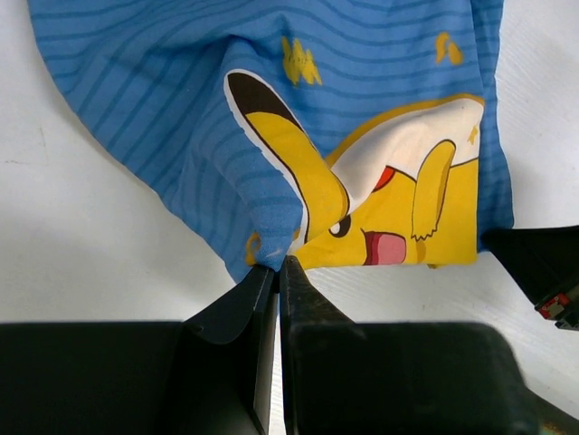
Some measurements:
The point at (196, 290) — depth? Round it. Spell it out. ten inches
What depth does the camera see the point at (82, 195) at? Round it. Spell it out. nine inches
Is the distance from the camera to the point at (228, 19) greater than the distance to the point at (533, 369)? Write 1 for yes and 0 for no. 0
